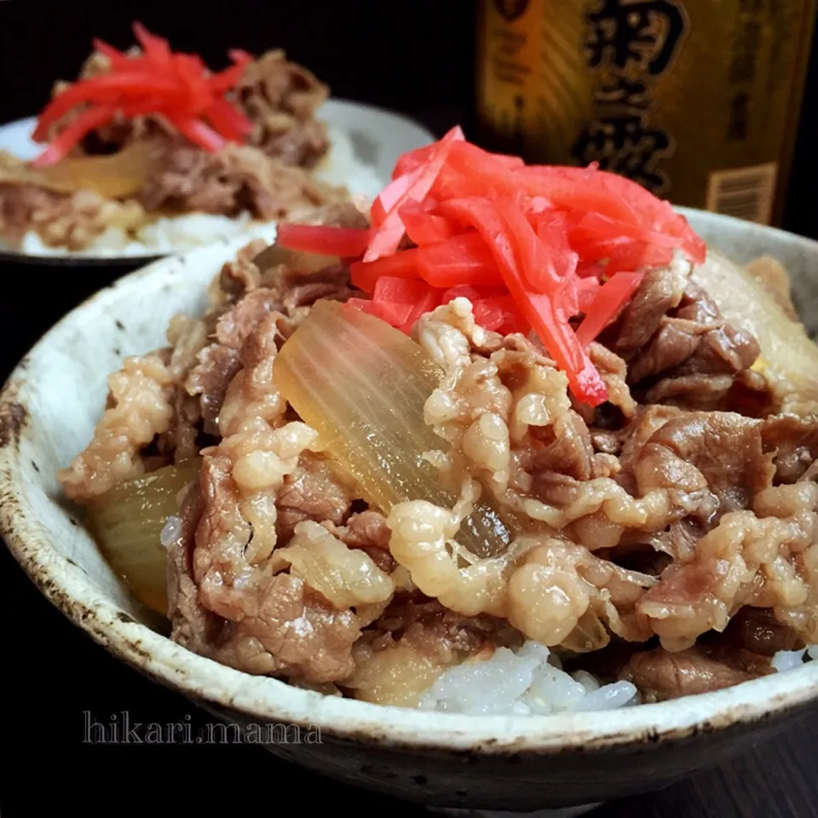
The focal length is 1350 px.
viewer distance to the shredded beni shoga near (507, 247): 23.0 centimeters
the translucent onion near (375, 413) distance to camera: 22.4 centimeters
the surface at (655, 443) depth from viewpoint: 22.1 centimeters
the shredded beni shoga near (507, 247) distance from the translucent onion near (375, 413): 3.7 centimeters
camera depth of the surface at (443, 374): 22.3 centimeters
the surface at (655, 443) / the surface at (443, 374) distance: 3.7 centimeters
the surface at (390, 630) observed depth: 21.9 centimeters
